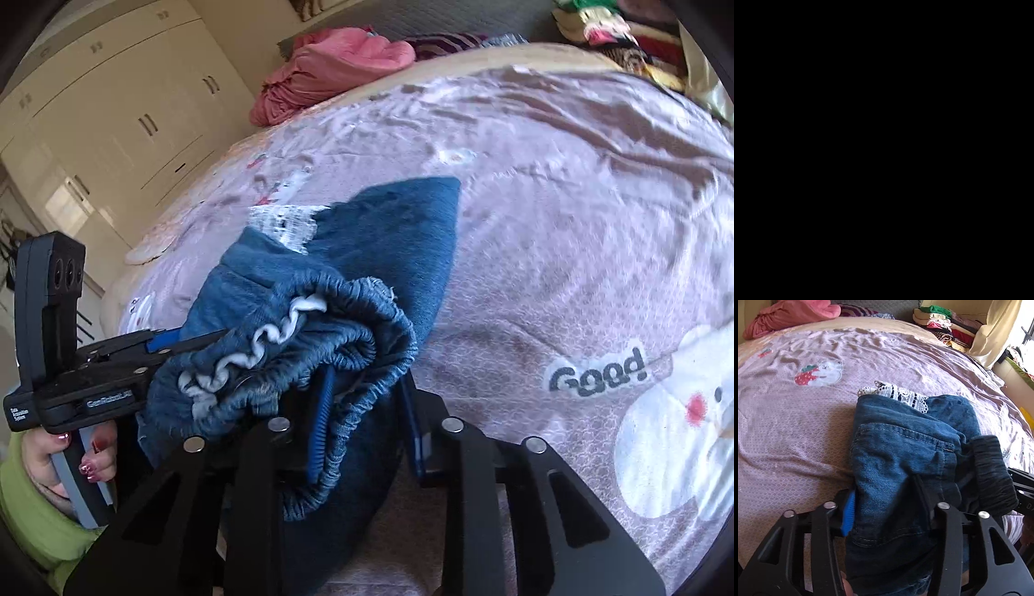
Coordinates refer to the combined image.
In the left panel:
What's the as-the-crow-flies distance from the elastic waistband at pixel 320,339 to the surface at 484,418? approximately 64 millimetres
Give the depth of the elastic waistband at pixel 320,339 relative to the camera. approximately 92 millimetres
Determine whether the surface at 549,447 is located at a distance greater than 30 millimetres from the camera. yes
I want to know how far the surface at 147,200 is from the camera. approximately 1646 millimetres
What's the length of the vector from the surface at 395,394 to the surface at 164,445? approximately 87 millimetres
